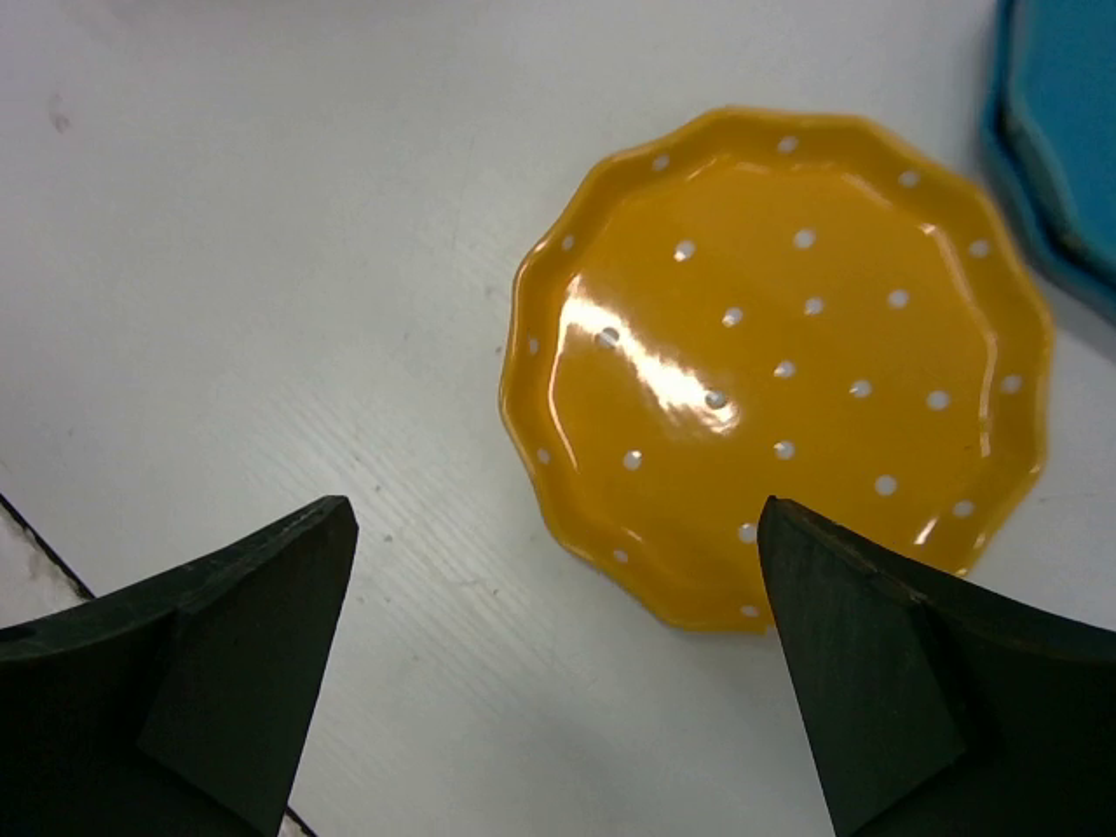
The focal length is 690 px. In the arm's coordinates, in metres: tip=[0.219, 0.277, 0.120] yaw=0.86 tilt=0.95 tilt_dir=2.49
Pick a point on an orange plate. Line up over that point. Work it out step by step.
Orange plate: pixel (769, 304)
Spot straight below the gripper: (584, 497)
Offset right in the image ≈ 0.071 m
Offset up in the image ≈ 0.073 m
Image right, in the arm's axes = (cos(yaw), sin(yaw)) = (cos(0.86), sin(0.86)) = (0.652, 0.758)
Image up, in the arm's axes = (-sin(yaw), cos(yaw)) = (-0.758, 0.652)
Move = offset right × image right + offset up × image up = 0.071 × (0.652, 0.758) + 0.073 × (-0.758, 0.652) = (-0.009, 0.101) m
New position = tip + move = (0.219, 0.277) + (-0.009, 0.101) = (0.210, 0.378) m
Distance to move = √((-0.009)² + 0.101²) = 0.101 m
Lined up before moving (within 0.02 m)? 0.101 ≥ 0.02, so no
